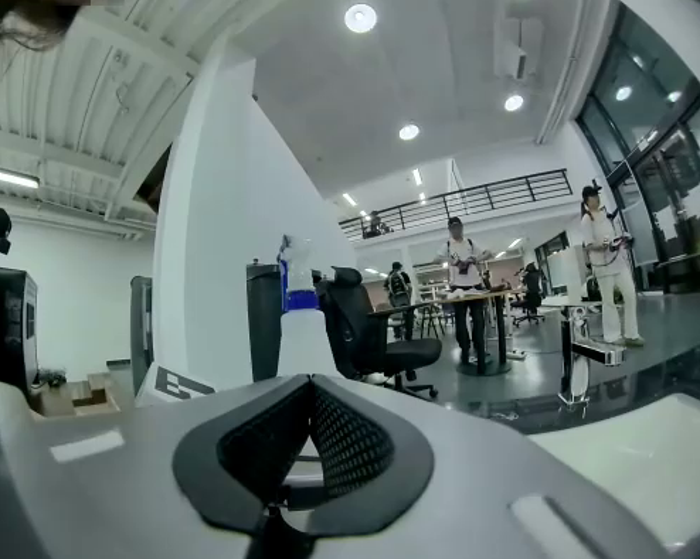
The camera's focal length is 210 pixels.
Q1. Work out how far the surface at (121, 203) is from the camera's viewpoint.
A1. Roughly 1.7 m.

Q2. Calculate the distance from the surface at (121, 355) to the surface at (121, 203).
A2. Roughly 2.5 m.

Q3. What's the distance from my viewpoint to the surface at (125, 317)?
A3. Roughly 2.3 m.

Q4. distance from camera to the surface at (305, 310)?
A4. Roughly 0.2 m.

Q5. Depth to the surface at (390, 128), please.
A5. Roughly 4.9 m.

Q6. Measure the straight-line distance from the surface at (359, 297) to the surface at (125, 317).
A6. Roughly 3.8 m.

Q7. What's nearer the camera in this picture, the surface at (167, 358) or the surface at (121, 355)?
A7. The surface at (167, 358).

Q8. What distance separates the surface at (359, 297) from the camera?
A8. Roughly 1.6 m.

